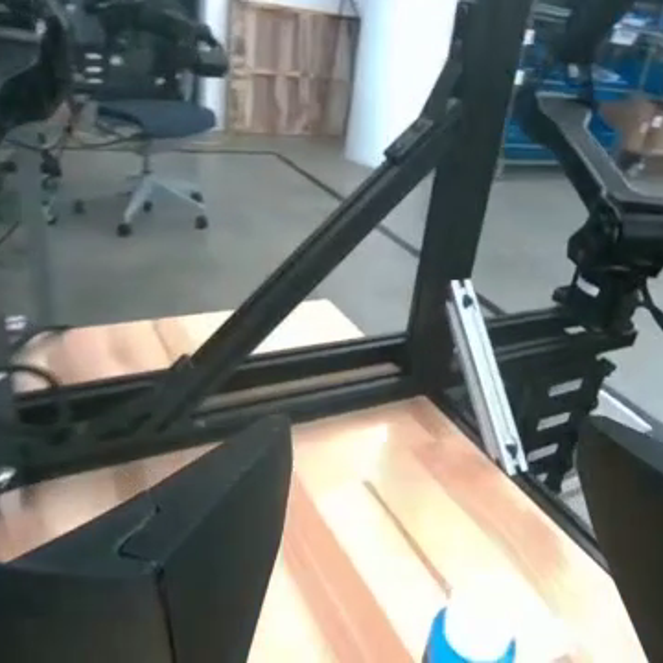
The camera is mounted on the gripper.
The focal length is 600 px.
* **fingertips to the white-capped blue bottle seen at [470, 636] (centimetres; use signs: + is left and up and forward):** (-1.9, -12.2, +7.1)
